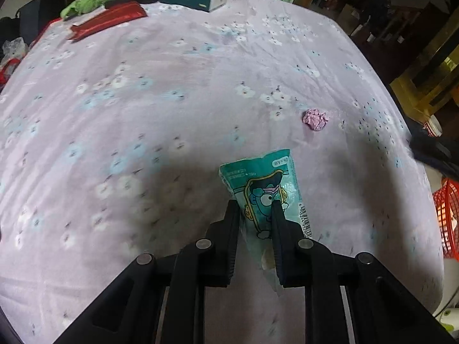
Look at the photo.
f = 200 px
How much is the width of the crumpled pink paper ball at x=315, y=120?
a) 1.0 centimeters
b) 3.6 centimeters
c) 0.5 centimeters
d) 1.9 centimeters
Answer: b)
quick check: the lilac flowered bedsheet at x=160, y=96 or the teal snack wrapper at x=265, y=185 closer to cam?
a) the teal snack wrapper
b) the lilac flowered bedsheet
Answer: a)
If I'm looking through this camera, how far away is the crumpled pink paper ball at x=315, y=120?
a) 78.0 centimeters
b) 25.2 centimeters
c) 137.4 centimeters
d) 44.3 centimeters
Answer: b)
